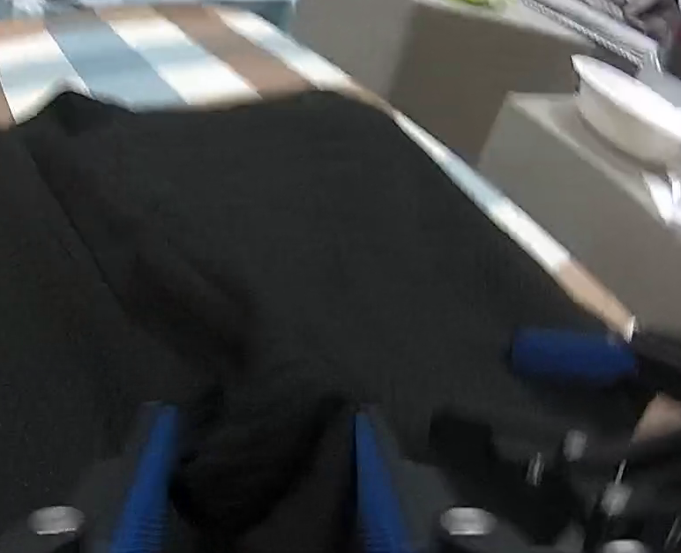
estimated depth of the spot at pixel x=661, y=63 = 23.4 inches.
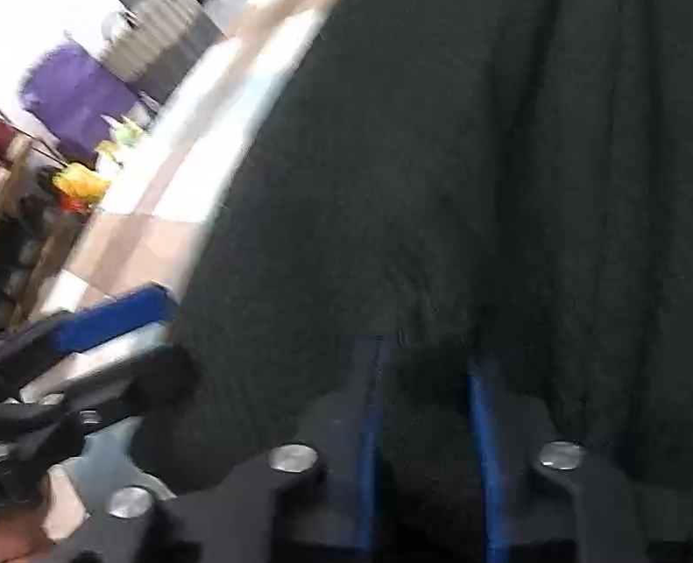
estimated depth of the spot at pixel x=214, y=288 = 8.8 inches.
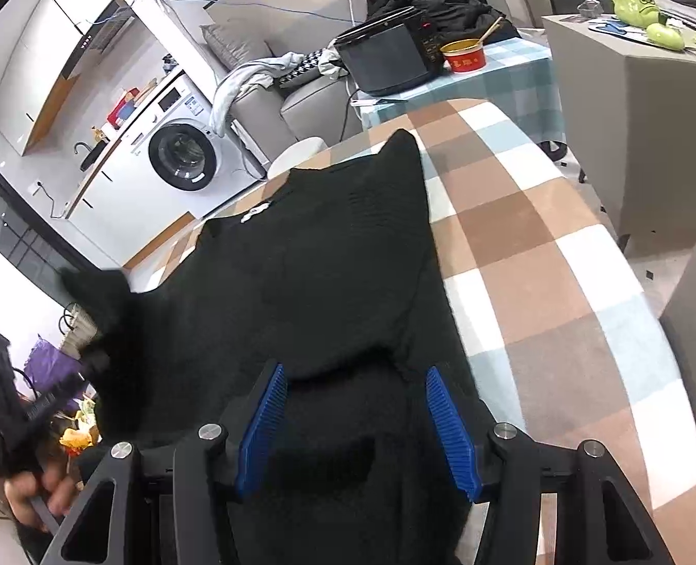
estimated depth of the spot at pixel x=129, y=192 = 86.6 inches.
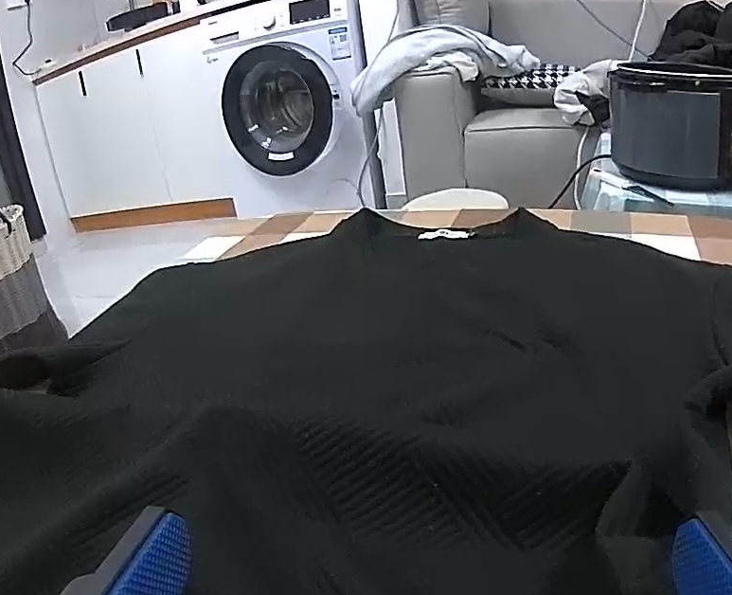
estimated depth of the spot at pixel x=569, y=506 = 10.0 inches.
